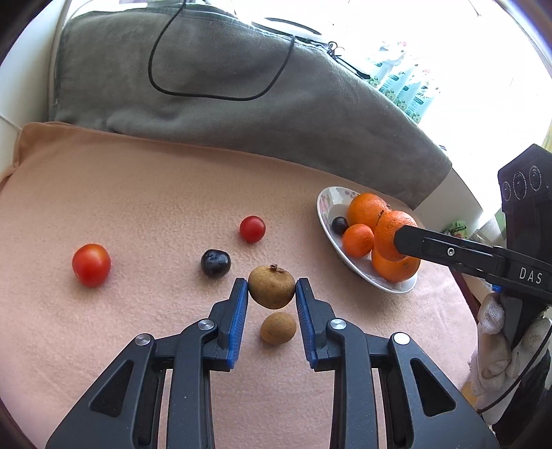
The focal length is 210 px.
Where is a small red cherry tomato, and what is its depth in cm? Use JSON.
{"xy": [252, 228], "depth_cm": 19.1}
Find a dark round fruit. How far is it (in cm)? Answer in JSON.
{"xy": [215, 261], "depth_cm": 15.2}
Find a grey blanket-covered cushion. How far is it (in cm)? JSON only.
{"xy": [321, 117], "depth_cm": 25.3}
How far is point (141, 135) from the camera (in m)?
0.219
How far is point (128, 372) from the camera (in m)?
0.048
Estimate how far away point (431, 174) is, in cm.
38.2
